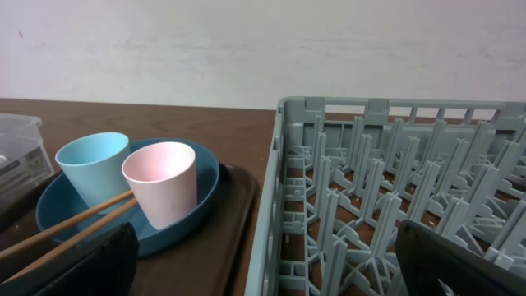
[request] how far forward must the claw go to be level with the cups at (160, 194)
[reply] 14 centimetres
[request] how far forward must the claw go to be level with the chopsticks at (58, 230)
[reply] 12 centimetres
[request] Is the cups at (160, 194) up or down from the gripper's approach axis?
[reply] down
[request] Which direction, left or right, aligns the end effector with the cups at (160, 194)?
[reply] left
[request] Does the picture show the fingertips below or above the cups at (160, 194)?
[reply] below
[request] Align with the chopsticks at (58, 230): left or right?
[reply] left
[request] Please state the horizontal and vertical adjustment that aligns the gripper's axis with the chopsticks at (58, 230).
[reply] left by 19 centimetres, down by 10 centimetres
